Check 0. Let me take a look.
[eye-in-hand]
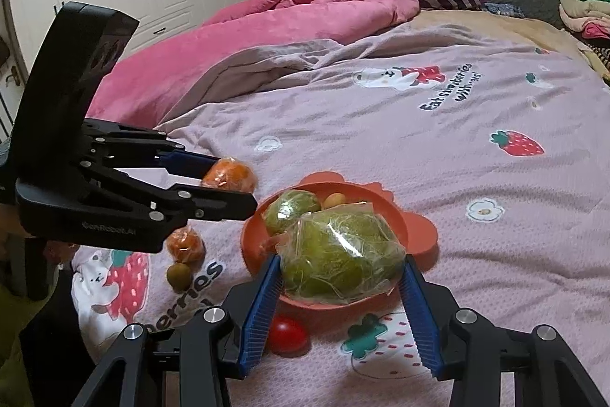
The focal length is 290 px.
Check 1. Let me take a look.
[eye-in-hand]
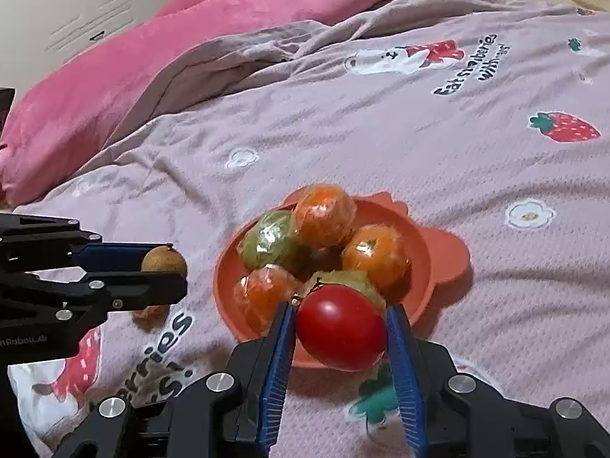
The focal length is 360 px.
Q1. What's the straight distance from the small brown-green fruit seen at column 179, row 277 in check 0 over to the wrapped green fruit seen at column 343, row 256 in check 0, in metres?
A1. Approximately 0.211 m.

